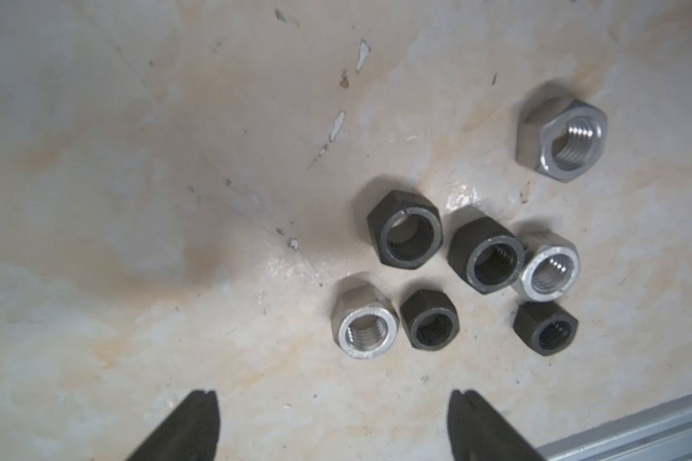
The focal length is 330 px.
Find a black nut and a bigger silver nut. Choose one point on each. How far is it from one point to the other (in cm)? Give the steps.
Black nut: pixel (405, 227), depth ≈ 12.0 cm
Bigger silver nut: pixel (579, 126), depth ≈ 11.2 cm
Gap in the image plane ≈ 6.6 cm
Depth gap = 12.0 - 11.2 = 0.8 cm
Straight-line distance = √(gap in the image plane² + depth gap²) = √(6.6² + 0.8²) = 6.6 cm
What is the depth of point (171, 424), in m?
0.075
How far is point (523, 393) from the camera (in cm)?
16.6
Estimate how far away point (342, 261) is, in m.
0.128
